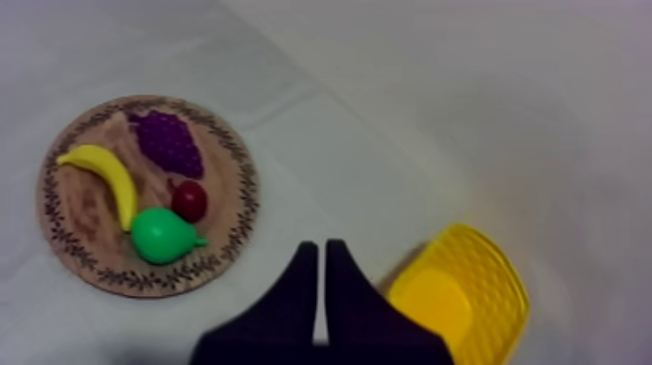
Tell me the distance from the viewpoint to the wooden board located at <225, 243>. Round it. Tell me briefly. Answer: Close to 17 inches.
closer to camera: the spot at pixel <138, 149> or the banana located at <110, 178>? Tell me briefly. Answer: Pretty sure it's the banana located at <110, 178>.
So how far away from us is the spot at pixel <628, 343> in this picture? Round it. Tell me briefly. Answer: It's 21 inches away.
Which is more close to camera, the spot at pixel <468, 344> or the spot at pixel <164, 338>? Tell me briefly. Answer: Should be the spot at pixel <164, 338>.
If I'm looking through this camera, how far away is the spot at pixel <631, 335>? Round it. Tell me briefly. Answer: Approximately 21 inches.
